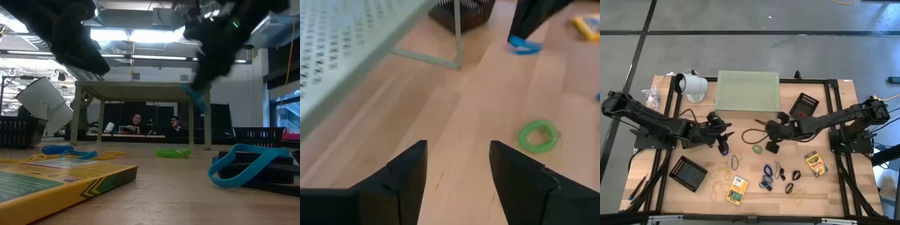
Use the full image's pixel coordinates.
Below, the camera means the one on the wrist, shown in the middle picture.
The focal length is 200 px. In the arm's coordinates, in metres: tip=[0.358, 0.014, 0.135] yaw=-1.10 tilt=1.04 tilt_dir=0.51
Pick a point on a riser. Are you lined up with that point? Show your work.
Riser: at (313, 56)
Where the gripper would land if it went straight down: (458, 215)
Error right in the picture ≈ -0.113 m
Error up in the picture ≈ 0.085 m
Picture right, in the arm's axes = (cos(yaw), sin(yaw)) = (cos(-1.10), sin(-1.10)) = (0.454, -0.891)
Picture up, in the arm's axes = (-sin(yaw), cos(yaw)) = (0.891, 0.454)
Move = error right * picture right + error up * picture up = -0.113 * (0.454, -0.891) + 0.085 * (0.891, 0.454) = (0.024, 0.139) m
New position = tip + move = (0.358, 0.014) + (0.024, 0.139) = (0.382, 0.153) m
Length of the move = sqrt(0.024^2 + 0.139^2) = 0.141 m
Lined up (within 0.02 m)? 0.141 >= 0.02, so no
